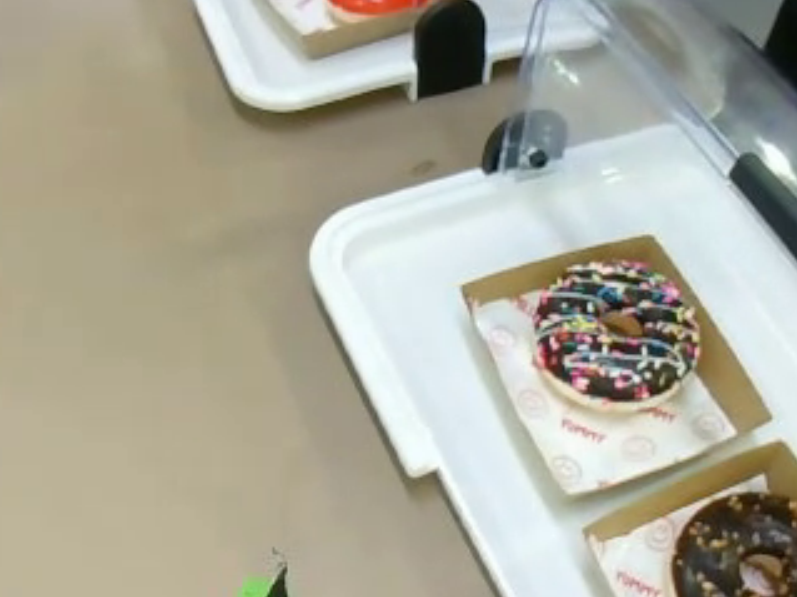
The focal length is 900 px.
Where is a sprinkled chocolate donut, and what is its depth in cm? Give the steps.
Pixel: (613, 325)
Edge pixels: (535, 335), (698, 335)
Apparent span = 698 - 535 = 163 px
Real span ~ 9.1 cm
Depth = focal length * real span / apparent span = 900 * 9.1 / 163 = 50.2 cm
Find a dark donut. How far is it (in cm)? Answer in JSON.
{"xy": [785, 540], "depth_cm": 44.0}
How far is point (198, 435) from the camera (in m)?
0.471
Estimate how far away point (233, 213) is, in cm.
56.1
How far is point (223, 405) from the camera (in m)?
0.484
